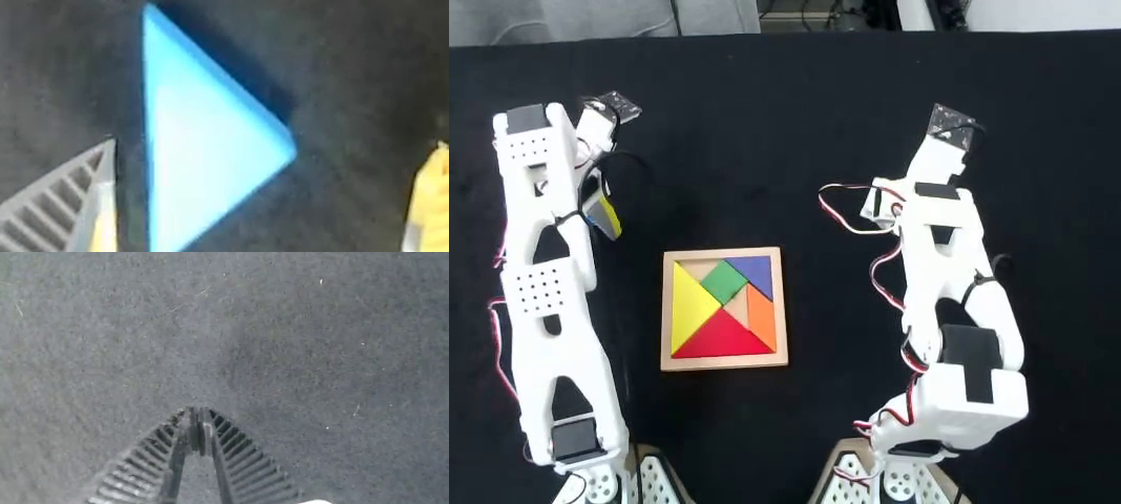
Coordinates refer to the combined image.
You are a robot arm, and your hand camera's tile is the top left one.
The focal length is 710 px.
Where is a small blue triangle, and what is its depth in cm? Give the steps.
Position in the image: (202, 132)
Edges: (146, 137), (290, 132)
Size in the image = √((290 - 146)² + (137 - 132)²) = 144 px
True size ≈ 2.3 cm
Distance = focal length × true size / size in the image = 710 × 2.3 / 144 = 11.3 cm
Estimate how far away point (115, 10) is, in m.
0.109
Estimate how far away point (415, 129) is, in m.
0.118
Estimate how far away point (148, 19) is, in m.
0.107
